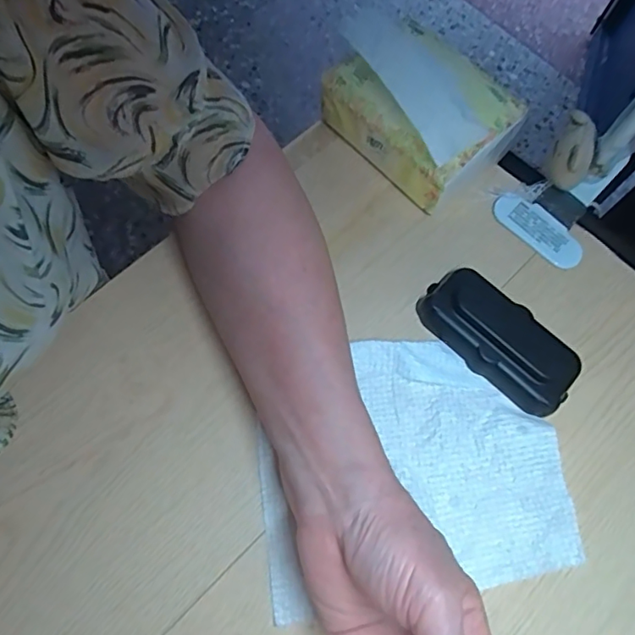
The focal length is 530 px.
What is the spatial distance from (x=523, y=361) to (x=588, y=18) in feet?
5.146

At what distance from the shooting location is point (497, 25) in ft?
4.839

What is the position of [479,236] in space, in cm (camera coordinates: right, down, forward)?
(12.2, -6.1, 39.8)

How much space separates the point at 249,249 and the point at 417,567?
18.7 cm

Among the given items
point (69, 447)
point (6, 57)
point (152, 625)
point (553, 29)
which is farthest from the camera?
point (553, 29)

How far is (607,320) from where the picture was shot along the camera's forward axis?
38.0cm

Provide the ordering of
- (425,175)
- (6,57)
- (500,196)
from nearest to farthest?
(6,57)
(425,175)
(500,196)

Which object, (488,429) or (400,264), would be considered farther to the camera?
(400,264)

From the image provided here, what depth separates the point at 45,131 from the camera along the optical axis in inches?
9.44

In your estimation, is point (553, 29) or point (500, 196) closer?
point (500, 196)

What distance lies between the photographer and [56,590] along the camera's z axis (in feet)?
0.989

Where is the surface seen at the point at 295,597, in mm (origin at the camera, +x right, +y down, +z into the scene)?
(-13, 161, 305)

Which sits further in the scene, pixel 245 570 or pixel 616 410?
pixel 616 410

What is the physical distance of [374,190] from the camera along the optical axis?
0.402 metres

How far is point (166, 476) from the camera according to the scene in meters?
0.325

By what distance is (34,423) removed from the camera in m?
0.333

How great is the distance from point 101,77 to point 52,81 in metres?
0.024

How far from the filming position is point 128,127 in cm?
27.0

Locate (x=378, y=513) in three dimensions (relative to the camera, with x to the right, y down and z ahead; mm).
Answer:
(29, 94, 253)

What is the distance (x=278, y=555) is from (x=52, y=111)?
0.867 feet

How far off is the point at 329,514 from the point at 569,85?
5.074 feet

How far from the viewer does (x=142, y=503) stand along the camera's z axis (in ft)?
1.045

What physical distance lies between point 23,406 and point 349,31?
4.782ft
